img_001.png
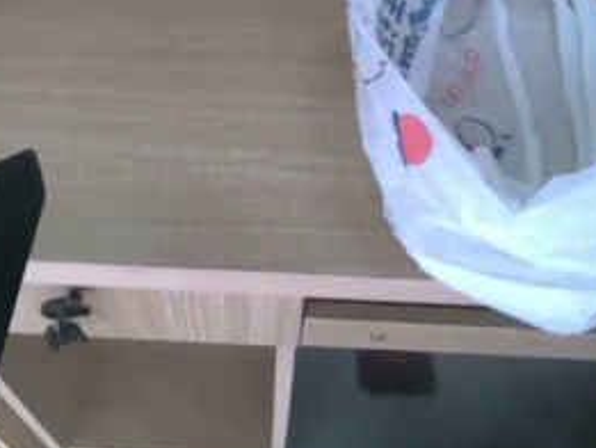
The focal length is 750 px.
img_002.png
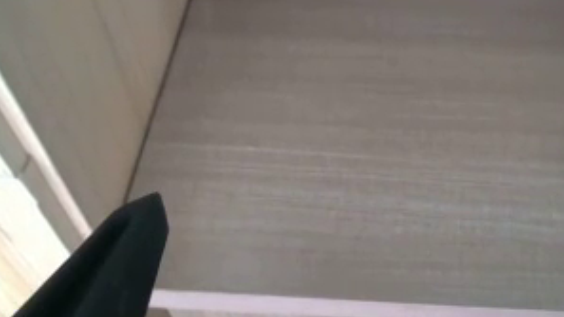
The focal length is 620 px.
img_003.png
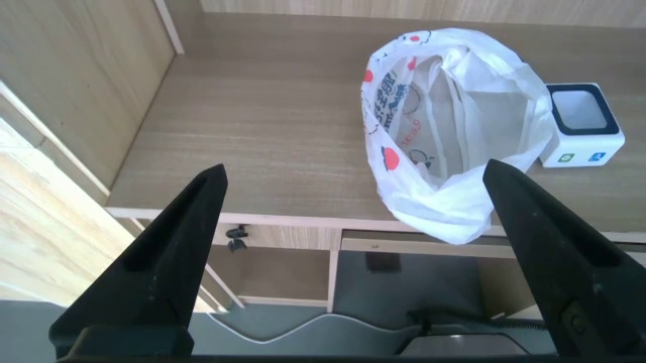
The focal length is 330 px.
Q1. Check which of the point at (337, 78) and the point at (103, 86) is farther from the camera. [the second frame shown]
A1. Farther: the point at (337, 78)

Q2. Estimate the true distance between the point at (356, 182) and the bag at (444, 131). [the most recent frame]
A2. Just about 16.7 cm.

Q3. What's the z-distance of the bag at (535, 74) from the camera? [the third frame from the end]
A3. That's 50.7 cm.

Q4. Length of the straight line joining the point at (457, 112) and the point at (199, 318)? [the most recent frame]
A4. About 91.9 cm.

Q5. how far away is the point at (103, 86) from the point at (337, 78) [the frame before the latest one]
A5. roughly 19.7 cm

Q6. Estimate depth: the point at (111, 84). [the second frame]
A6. The point at (111, 84) sits about 45.1 cm away.

